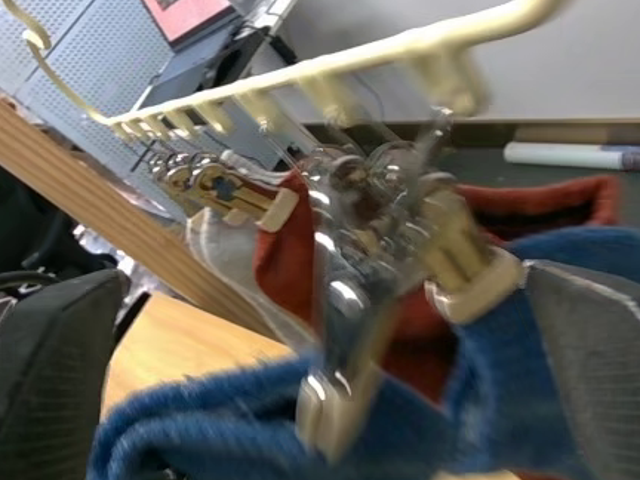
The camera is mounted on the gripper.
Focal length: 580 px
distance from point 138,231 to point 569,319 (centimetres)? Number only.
58.9

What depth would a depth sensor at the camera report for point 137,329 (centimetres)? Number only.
78.1

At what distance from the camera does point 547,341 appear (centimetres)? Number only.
10.6

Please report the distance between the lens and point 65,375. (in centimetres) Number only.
7.6

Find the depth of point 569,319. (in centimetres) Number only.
9.6

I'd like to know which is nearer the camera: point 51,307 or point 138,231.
point 51,307

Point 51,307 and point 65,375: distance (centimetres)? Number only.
1.0

